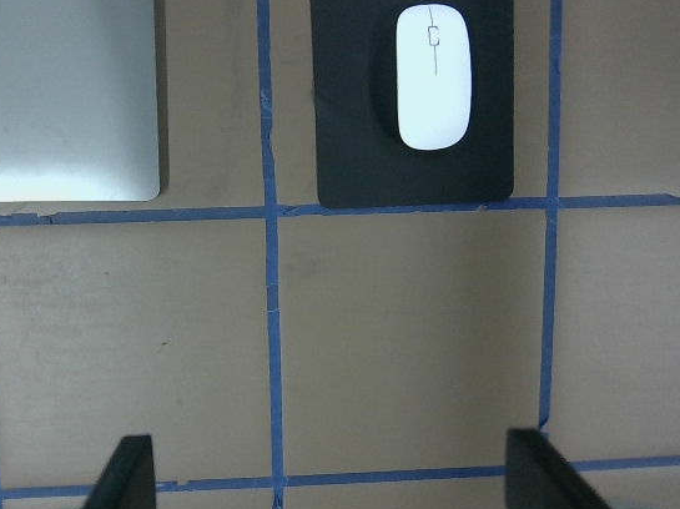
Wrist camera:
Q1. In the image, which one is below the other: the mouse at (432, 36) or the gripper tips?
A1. the gripper tips

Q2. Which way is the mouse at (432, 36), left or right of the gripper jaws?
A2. right

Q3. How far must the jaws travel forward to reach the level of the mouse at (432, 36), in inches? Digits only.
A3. 12.2

